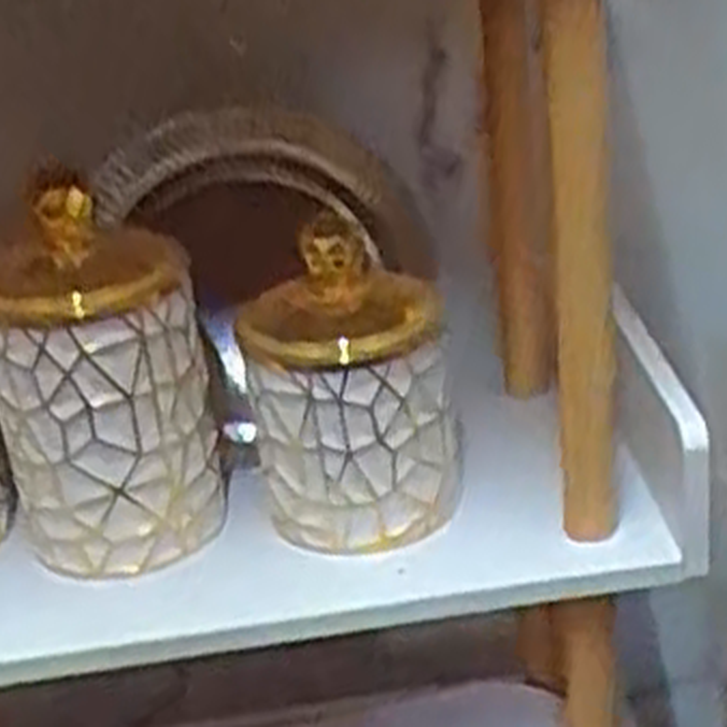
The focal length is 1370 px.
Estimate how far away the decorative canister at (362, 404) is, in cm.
71.1
